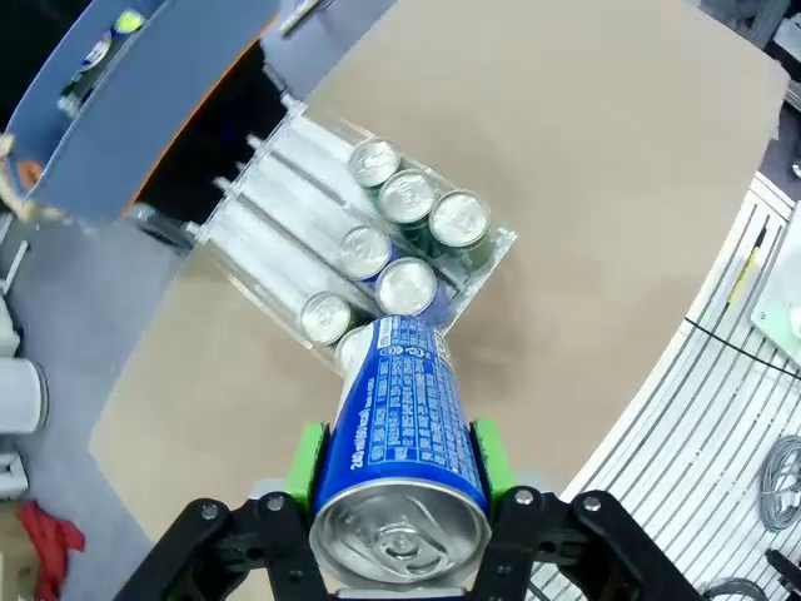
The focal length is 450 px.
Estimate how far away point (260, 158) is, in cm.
61.1
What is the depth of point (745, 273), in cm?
55.7
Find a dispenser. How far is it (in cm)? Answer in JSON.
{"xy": [269, 188], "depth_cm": 59.9}
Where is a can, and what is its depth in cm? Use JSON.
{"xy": [398, 432], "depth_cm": 11.6}
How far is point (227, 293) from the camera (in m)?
0.60
